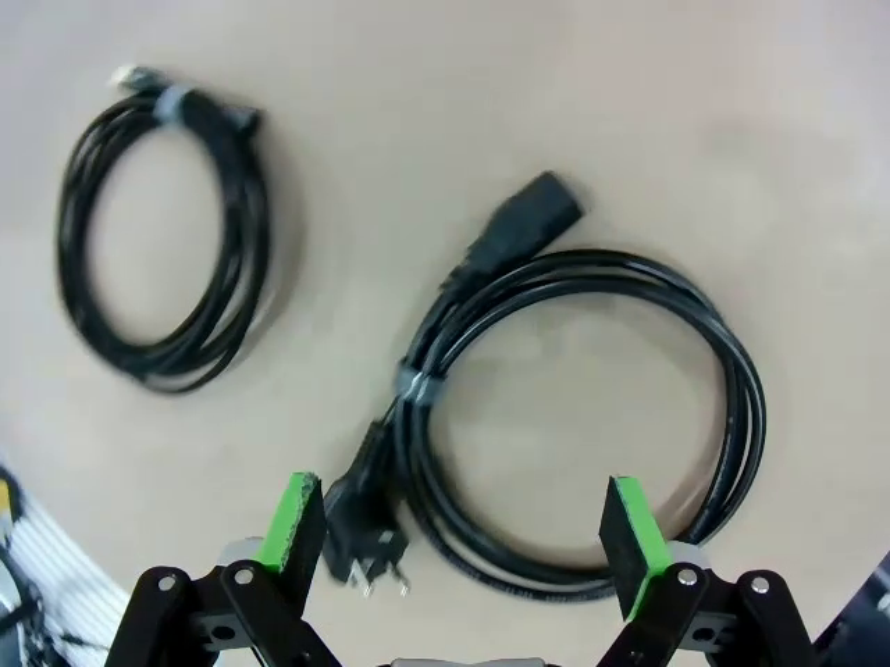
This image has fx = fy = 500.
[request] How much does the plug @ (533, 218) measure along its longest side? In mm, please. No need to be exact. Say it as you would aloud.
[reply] forty-nine millimetres
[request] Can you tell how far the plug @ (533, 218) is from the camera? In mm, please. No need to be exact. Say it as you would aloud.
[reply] one hundred eighty-one millimetres
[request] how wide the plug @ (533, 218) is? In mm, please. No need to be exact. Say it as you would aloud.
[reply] twenty-two millimetres
